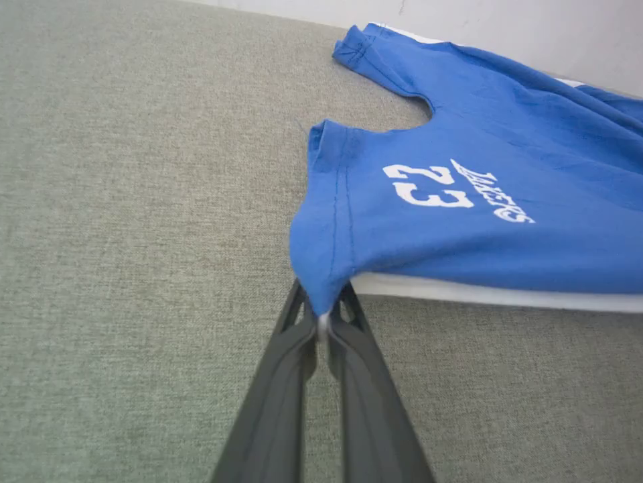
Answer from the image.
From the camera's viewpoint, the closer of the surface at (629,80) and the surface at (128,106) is the surface at (128,106).
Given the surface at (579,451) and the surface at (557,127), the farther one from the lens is the surface at (557,127).
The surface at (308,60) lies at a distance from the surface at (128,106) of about 6.1 inches.
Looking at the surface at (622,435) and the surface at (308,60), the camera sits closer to the surface at (622,435).
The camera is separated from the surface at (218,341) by 6.0 inches.
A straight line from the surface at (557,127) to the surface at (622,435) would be 8.1 inches long.
